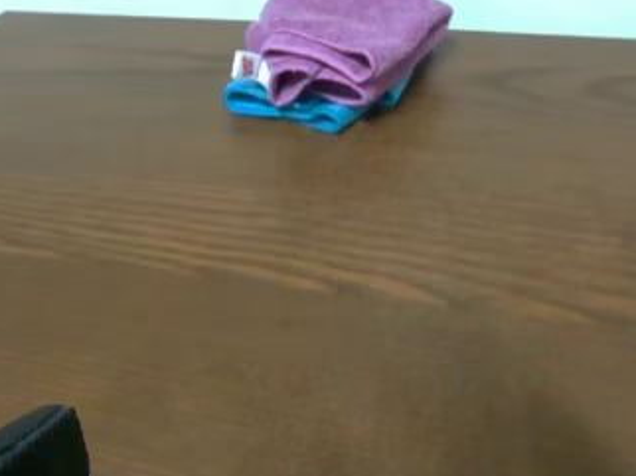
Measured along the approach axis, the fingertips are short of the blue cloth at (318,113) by 377mm.
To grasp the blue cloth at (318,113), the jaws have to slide left.
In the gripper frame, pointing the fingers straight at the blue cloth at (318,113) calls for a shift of 40mm to the left and 66mm down.
